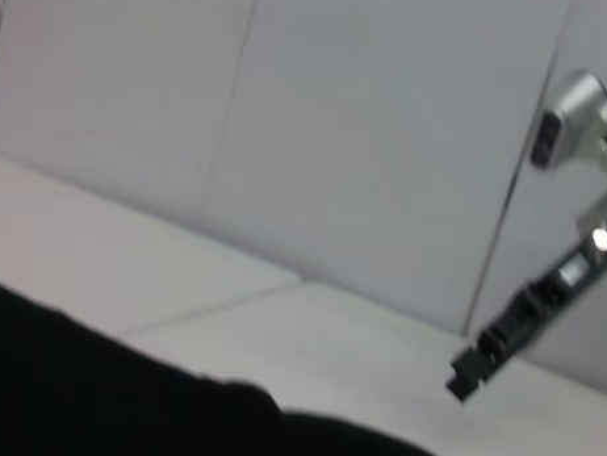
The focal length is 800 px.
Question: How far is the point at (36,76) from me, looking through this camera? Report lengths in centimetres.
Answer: ~104.5 centimetres

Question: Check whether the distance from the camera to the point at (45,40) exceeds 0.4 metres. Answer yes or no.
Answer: yes

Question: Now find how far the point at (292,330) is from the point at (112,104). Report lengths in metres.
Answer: ~0.431 metres

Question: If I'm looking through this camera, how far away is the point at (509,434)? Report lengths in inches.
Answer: ~25.0 inches

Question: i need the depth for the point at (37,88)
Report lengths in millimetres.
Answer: ~1047 millimetres

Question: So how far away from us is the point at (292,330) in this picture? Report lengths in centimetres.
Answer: ~73.8 centimetres

